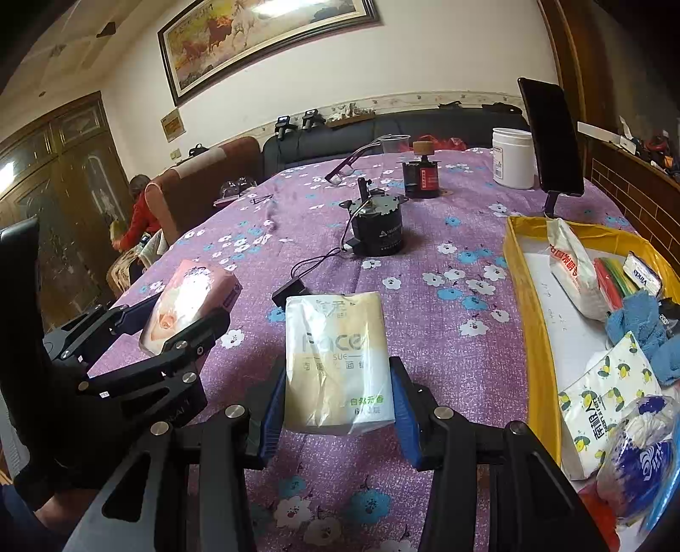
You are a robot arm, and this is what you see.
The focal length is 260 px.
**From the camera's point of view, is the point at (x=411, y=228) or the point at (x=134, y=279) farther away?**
the point at (x=134, y=279)

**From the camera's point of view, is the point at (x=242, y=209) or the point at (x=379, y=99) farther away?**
the point at (x=379, y=99)

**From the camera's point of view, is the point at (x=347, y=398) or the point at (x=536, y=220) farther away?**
the point at (x=536, y=220)

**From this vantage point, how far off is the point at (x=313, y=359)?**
about 110 mm

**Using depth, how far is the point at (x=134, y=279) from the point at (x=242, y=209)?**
about 1780 mm

